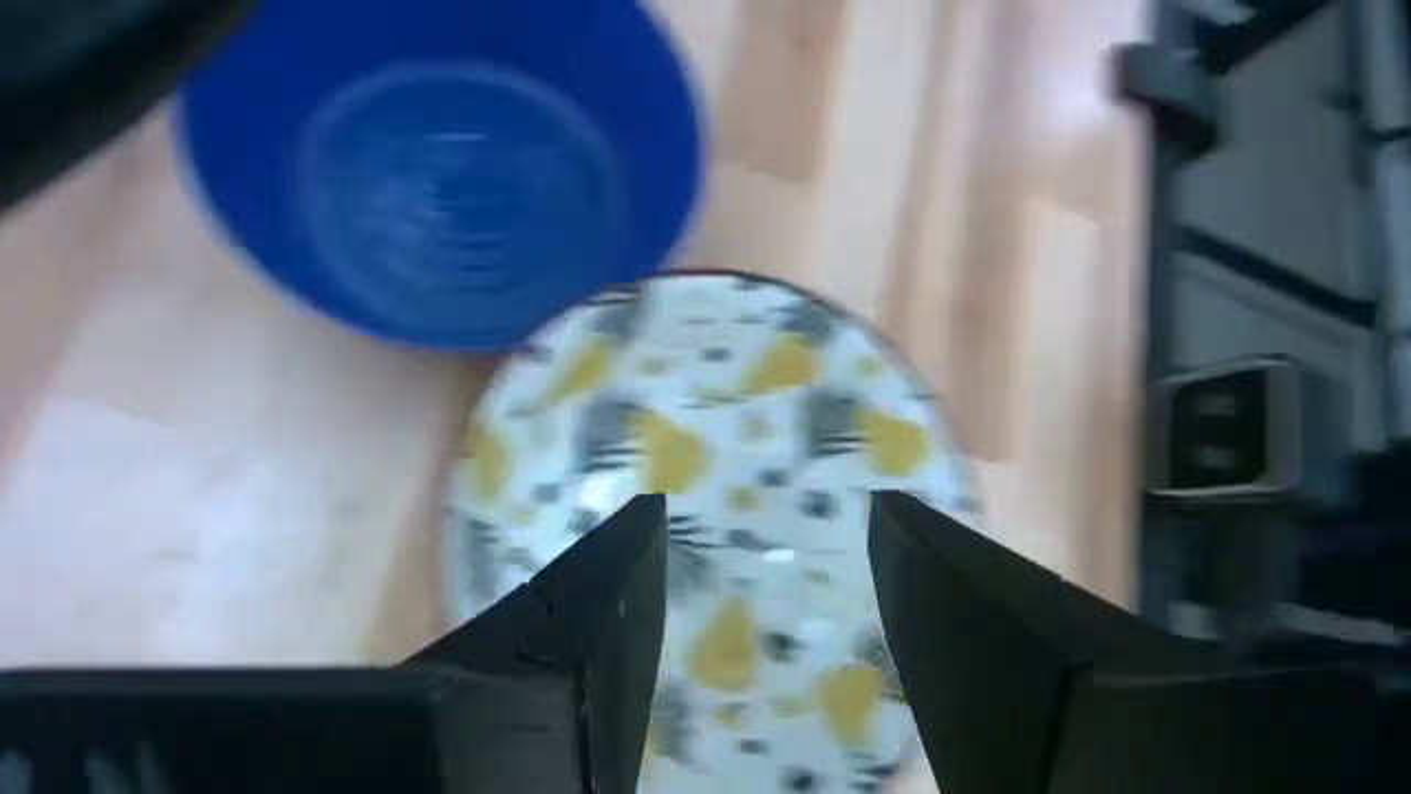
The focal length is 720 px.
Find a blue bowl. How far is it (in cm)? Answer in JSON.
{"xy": [444, 144], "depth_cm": 21.4}
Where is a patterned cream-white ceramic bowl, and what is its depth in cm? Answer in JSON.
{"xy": [708, 393], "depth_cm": 19.0}
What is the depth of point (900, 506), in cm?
10.0
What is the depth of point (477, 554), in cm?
15.6
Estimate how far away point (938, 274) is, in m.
0.26
